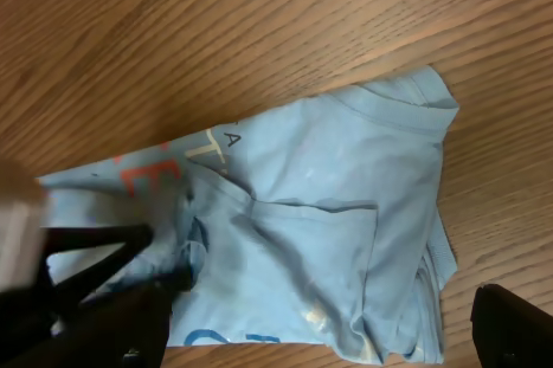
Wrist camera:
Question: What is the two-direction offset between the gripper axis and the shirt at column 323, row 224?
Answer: right by 0.1 in, then down by 3.5 in

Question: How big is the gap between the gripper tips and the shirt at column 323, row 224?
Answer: roughly 7.6 in

